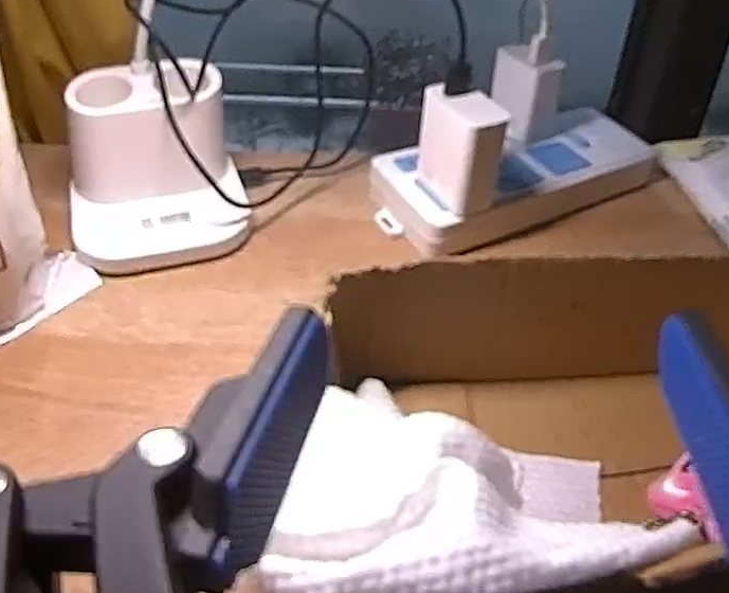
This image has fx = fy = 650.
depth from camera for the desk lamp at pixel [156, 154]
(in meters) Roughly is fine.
0.33

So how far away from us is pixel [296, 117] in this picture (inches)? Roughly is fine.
18

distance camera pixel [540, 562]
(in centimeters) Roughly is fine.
15

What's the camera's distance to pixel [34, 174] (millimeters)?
380

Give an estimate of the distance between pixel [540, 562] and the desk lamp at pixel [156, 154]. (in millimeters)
274

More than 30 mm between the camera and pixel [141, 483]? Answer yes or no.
yes

